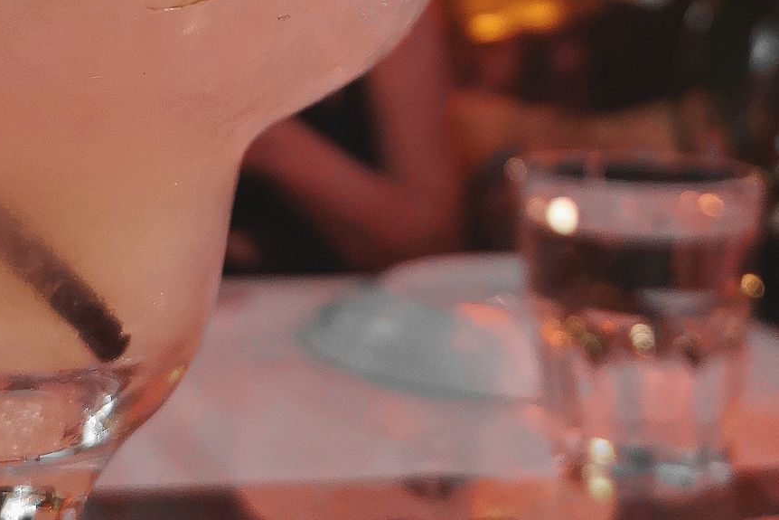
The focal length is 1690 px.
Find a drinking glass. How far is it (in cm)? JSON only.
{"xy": [640, 307], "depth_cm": 55.5}
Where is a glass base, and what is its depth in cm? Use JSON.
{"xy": [647, 467], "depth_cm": 51.2}
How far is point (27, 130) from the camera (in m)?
0.37
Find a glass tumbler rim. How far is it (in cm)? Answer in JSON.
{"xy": [633, 170], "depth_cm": 58.8}
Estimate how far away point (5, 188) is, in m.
0.37
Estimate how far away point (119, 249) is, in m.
0.38
